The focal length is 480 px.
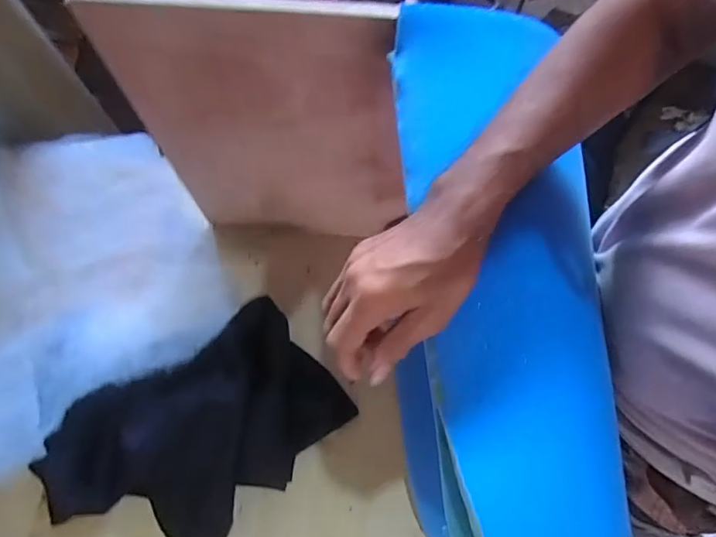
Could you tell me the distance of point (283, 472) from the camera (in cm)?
75.0

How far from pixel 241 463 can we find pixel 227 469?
0.069ft

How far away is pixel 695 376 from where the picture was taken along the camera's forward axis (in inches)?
11.88

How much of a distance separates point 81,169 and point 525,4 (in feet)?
4.668

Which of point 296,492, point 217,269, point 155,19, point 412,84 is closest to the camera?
point 412,84

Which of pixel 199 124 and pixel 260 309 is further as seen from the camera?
pixel 260 309

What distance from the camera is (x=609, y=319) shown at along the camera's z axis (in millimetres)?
398

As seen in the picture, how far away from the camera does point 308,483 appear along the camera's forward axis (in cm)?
75.1

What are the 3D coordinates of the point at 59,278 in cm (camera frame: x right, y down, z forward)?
(-53.9, 1.8, 89.1)

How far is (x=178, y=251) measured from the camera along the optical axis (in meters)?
0.893

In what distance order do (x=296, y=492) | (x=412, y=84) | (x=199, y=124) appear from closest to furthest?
(x=412, y=84) → (x=199, y=124) → (x=296, y=492)

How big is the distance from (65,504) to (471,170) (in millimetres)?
763

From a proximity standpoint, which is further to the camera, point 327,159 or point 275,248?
point 275,248

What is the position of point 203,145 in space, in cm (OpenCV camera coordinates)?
(-22.7, -18.1, 71.8)

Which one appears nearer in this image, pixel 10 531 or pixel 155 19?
pixel 155 19

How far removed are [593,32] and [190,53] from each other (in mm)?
425

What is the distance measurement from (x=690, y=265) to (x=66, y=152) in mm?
1121

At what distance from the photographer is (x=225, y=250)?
902 mm

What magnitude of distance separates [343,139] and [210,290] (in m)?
0.386

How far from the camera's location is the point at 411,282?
12.01 inches

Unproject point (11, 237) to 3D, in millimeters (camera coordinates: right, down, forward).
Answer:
(-631, -55, 902)

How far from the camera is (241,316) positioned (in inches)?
30.98

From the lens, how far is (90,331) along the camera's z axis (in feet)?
2.707
